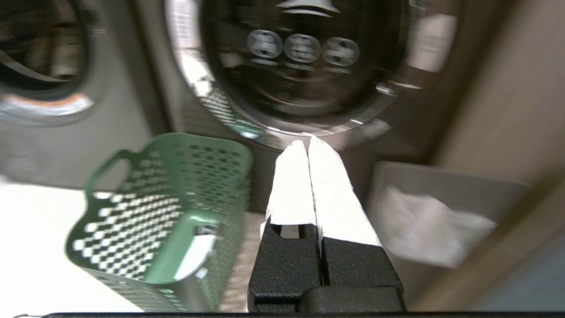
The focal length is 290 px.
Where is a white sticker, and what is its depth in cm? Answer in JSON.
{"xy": [436, 27], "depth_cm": 50.6}
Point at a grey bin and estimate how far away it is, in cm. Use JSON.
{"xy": [487, 195], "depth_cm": 70.1}
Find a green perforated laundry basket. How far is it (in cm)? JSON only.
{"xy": [153, 239], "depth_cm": 78.6}
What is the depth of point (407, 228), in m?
0.682
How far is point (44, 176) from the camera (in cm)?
94.2
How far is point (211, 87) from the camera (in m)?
0.634
